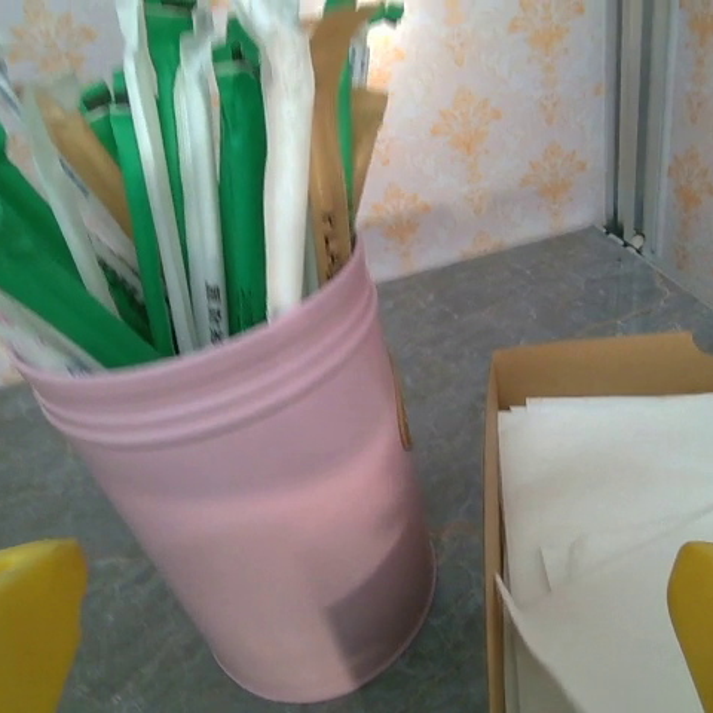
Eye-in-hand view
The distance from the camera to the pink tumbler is 152 mm.
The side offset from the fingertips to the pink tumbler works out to 34 mm left.
